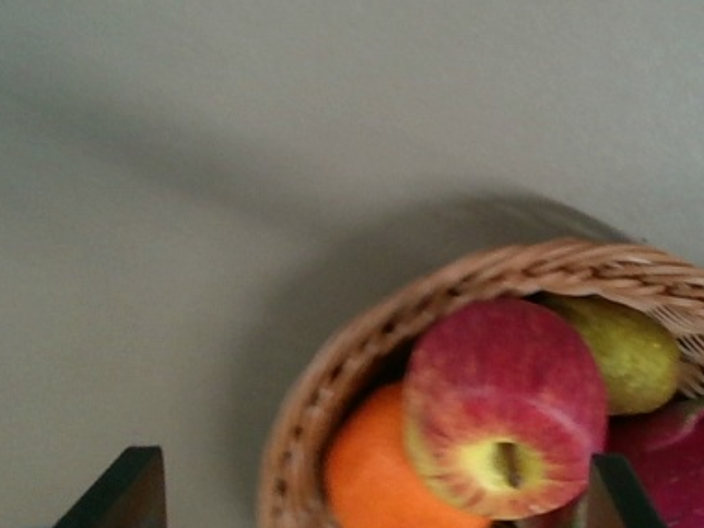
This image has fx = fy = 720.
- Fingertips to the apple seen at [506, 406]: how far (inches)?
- 2.7 inches in a straight line.
